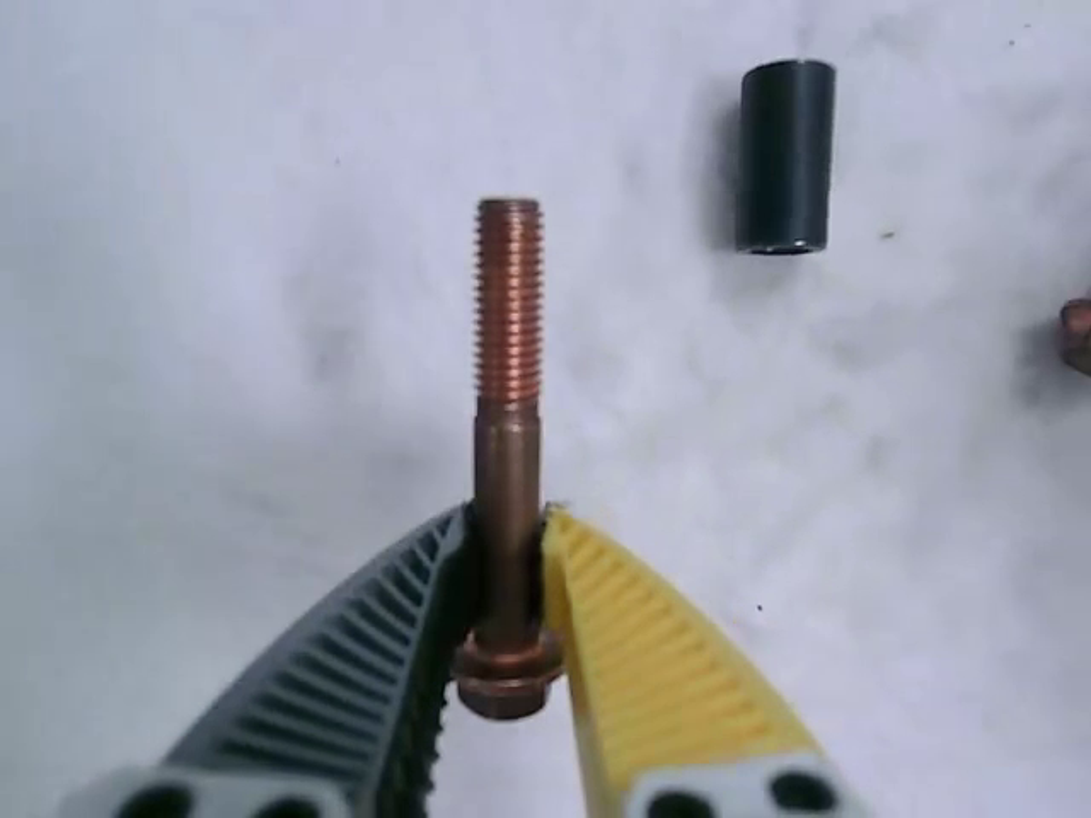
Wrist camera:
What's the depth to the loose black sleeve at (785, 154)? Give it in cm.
14.6
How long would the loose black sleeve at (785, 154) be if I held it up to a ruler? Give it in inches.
1.4
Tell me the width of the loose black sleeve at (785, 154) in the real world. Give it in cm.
1.7
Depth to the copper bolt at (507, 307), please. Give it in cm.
10.9
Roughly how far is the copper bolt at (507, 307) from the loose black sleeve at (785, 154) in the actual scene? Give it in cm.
7.2
